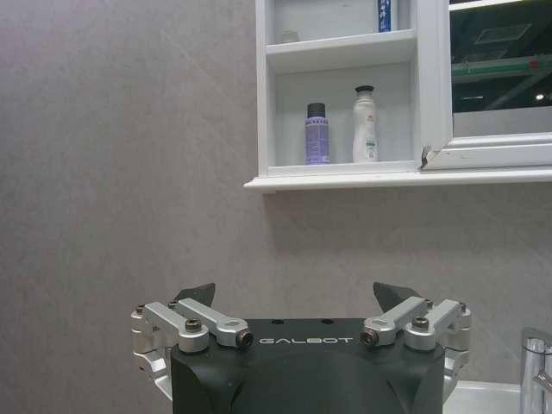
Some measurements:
<question>Say how far the purple bottle seen at (316, 134) is from the surface at (379, 244).</question>
<answer>approximately 9.7 inches</answer>
<question>How far does the camera sit from the cabinet shelf seen at (345, 178)?</question>
<answer>approximately 22.1 inches</answer>
<question>Measure the cabinet shelf seen at (345, 178) to the white bottle seen at (365, 127), straight line.</question>
<answer>approximately 4.7 inches</answer>
<question>Based on this photo, what's the distance between the surface at (163, 275) and the surface at (354, 85)?</question>
<answer>approximately 22.8 inches</answer>
<question>What's the range from the camera to the white bottle seen at (365, 127)?</question>
<answer>approximately 24.0 inches</answer>
<question>does the surface at (354, 85) sit further than 59 inches away from the lens
Answer yes or no.</question>
<answer>no</answer>
<question>Relative to the camera, is the surface at (379, 244) farther off than the surface at (65, 191)? Answer yes or no.</question>
<answer>no</answer>
